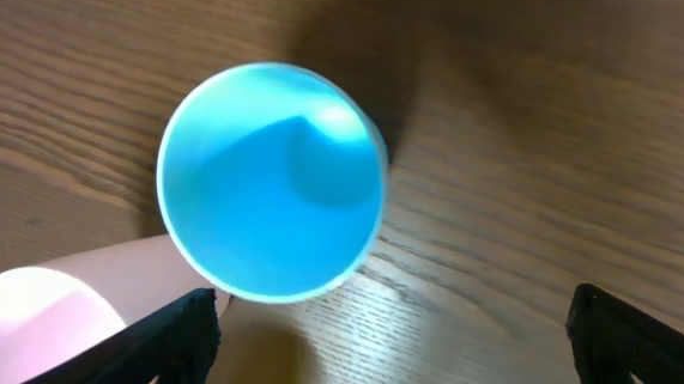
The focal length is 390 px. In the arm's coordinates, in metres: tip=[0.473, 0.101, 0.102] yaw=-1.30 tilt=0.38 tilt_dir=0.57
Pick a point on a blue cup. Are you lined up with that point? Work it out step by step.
Blue cup: pixel (272, 181)
Where the gripper would land: (407, 215)
Gap right in the image ≈ -0.065 m
Gap up in the image ≈ 0.019 m
Image right, in the arm's axes = (cos(yaw), sin(yaw)) = (cos(-1.30), sin(-1.30)) = (0.267, -0.964)
Image up, in the arm's axes = (-sin(yaw), cos(yaw)) = (0.964, 0.267)
Move = gap right * image right + gap up * image up = -0.065 * (0.267, -0.964) + 0.019 * (0.964, 0.267) = (0.001, 0.068) m
New position = tip + move = (0.473, 0.101) + (0.001, 0.068) = (0.474, 0.169) m
Distance to move = sqrt(0.001^2 + 0.068^2) = 0.068 m
Lined up (within 0.02 m)? 0.068 >= 0.02, so no
